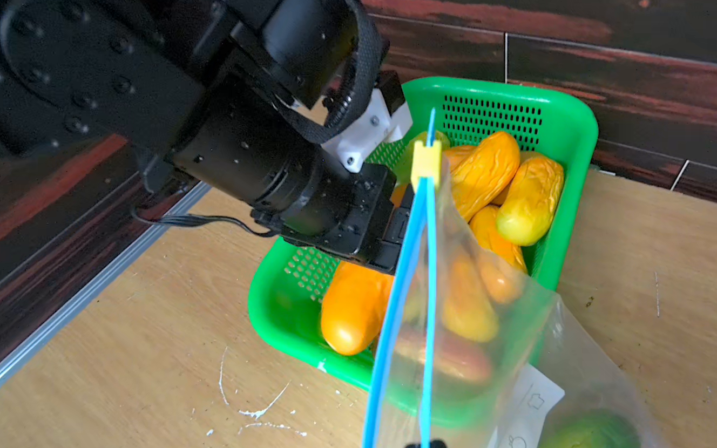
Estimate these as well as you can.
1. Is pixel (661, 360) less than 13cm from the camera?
no
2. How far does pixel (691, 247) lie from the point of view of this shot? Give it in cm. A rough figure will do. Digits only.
34
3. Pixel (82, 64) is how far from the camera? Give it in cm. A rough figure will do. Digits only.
15
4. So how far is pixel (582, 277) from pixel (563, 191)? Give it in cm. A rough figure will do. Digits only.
10
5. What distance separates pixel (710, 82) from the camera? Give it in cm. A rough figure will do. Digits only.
31
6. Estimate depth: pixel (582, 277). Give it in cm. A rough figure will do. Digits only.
36
